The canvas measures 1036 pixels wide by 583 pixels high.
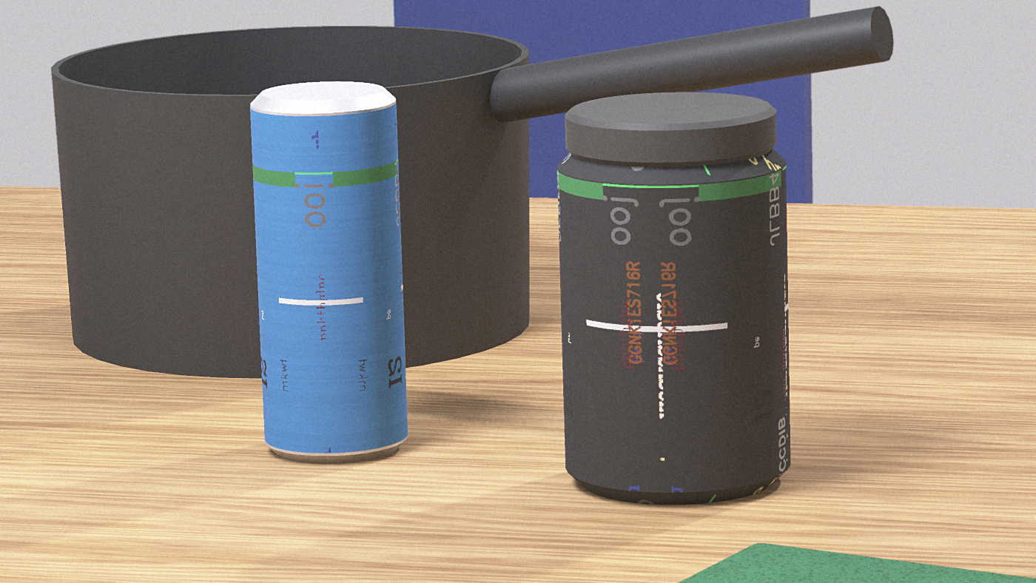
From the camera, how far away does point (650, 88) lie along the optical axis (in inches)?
61.26

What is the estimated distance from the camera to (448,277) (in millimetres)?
1583

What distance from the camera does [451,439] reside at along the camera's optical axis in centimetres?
145.7

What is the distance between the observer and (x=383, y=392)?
4.674 feet

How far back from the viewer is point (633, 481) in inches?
53.17

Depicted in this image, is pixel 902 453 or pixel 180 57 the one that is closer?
pixel 902 453

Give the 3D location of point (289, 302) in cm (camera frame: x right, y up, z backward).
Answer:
(-8.3, -0.4, -141.4)

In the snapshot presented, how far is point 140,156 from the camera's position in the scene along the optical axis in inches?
61.57

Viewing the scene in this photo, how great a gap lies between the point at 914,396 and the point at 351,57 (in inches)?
13.90

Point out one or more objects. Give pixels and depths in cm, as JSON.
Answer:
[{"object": "pot", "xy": [456, 164], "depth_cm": 157.6}, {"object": "jar", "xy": [674, 297], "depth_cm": 133.4}]

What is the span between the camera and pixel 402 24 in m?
4.713

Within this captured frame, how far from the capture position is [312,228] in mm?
1405

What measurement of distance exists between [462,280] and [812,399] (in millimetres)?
167

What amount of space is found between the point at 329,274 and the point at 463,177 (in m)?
0.183

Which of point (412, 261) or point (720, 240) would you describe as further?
point (412, 261)

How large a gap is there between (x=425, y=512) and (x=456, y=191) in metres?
0.252

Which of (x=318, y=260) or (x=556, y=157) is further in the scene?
(x=556, y=157)

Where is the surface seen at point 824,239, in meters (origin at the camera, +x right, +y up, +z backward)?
(0.143, 0.024, -1.819)
